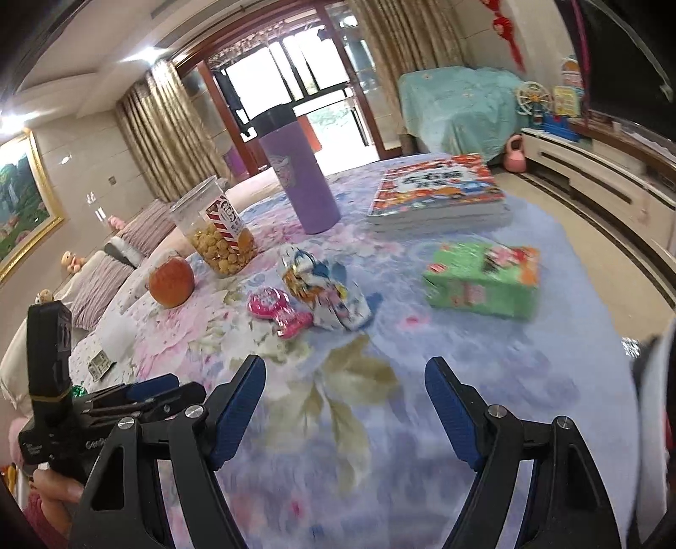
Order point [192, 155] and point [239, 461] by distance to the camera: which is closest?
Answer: point [239, 461]
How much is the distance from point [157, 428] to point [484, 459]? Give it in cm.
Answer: approximately 10.3 centimeters
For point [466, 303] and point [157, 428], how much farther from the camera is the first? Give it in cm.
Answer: approximately 11.1 centimeters
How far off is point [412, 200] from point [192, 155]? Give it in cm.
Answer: approximately 253.0 centimeters
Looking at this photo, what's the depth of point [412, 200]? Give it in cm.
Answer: approximately 27.9 centimeters
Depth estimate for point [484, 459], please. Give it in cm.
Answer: approximately 5.6 centimeters
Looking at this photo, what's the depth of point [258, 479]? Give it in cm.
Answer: approximately 13.3 centimeters
